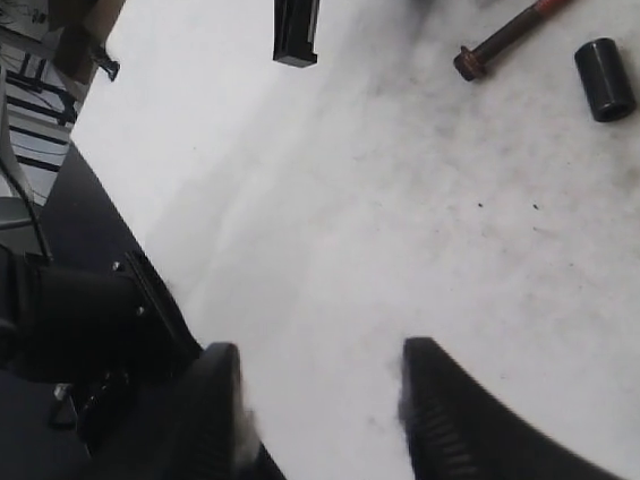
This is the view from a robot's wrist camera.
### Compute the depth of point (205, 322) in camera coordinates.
About 44.6 cm.

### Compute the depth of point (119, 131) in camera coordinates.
About 62.4 cm.

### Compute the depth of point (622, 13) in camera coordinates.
About 25.8 cm.

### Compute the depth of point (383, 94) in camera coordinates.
About 35.4 cm.

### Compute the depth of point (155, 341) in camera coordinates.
About 47.4 cm.

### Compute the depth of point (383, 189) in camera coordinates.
About 34.0 cm.

